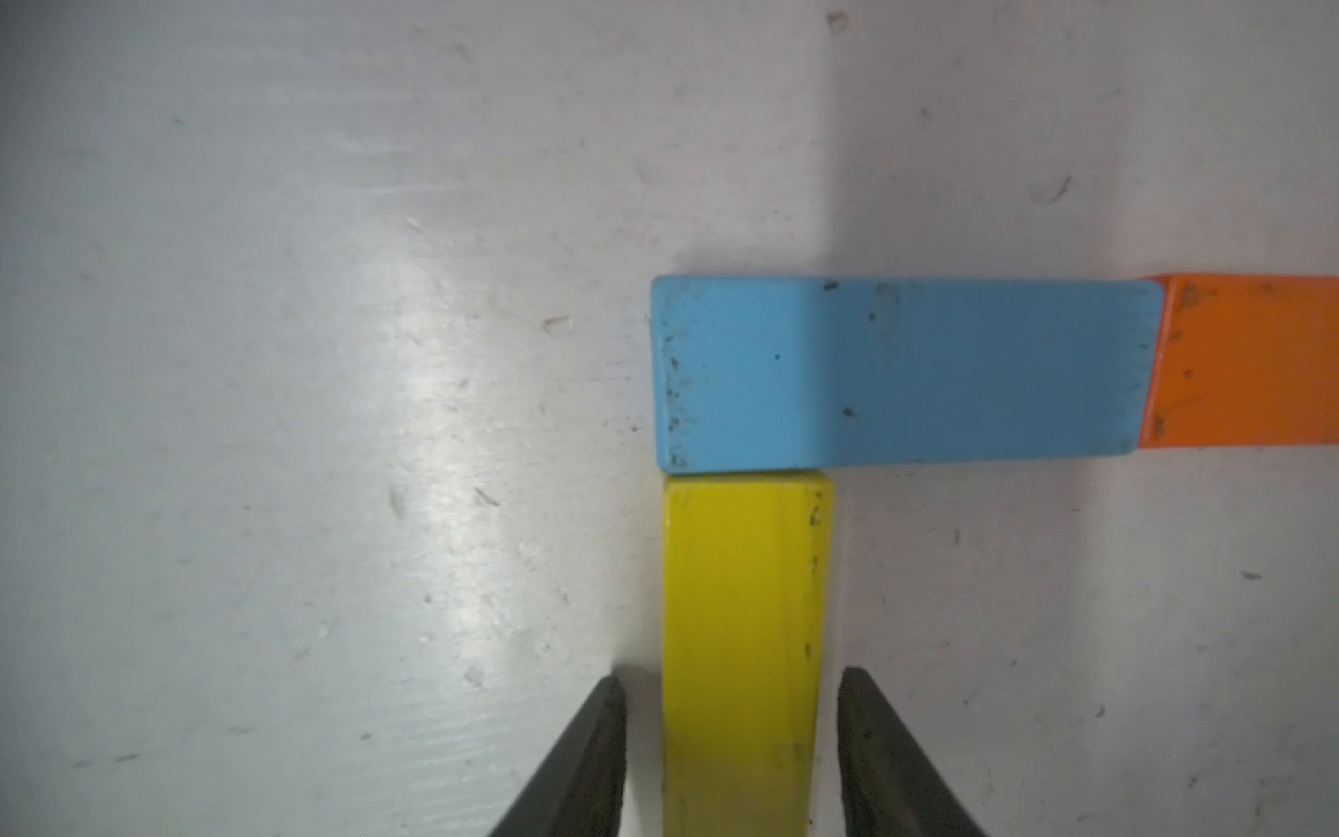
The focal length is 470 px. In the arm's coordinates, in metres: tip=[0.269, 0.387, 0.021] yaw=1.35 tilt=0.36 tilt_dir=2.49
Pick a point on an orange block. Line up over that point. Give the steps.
Orange block: pixel (1247, 363)
Going straight down, the gripper lands at: (720, 705)
Error right in the image ≈ 0.090 m
Error up in the image ≈ 0.064 m
Image right, in the arm's axes = (cos(yaw), sin(yaw)) = (cos(1.35), sin(1.35)) = (0.219, 0.976)
Image up, in the arm's axes = (-sin(yaw), cos(yaw)) = (-0.976, 0.219)
Move = error right × image right + error up × image up = 0.090 × (0.219, 0.976) + 0.064 × (-0.976, 0.219) = (-0.043, 0.102) m
Target = tip + move = (0.269, 0.387) + (-0.043, 0.102) = (0.226, 0.489) m
Length of the move = √((-0.043)² + 0.102²) = 0.111 m
Lined up before the move (within 0.02 m)? 0.111 ≥ 0.02, so no
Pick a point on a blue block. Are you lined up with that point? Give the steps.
Blue block: pixel (898, 370)
Going straight down, the gripper lands at: (720, 705)
Error right in the image ≈ 0.026 m
Error up in the image ≈ 0.062 m
Image right, in the arm's axes = (cos(yaw), sin(yaw)) = (cos(1.35), sin(1.35)) = (0.219, 0.976)
Image up, in the arm's axes = (-sin(yaw), cos(yaw)) = (-0.976, 0.219)
Move = error right × image right + error up × image up = 0.026 × (0.219, 0.976) + 0.062 × (-0.976, 0.219) = (-0.055, 0.039) m
Target = tip + move = (0.269, 0.387) + (-0.055, 0.039) = (0.214, 0.426) m
Length of the move = √((-0.055)² + 0.039²) = 0.067 m
Lined up (within 0.02 m)? 0.067 ≥ 0.02, so no
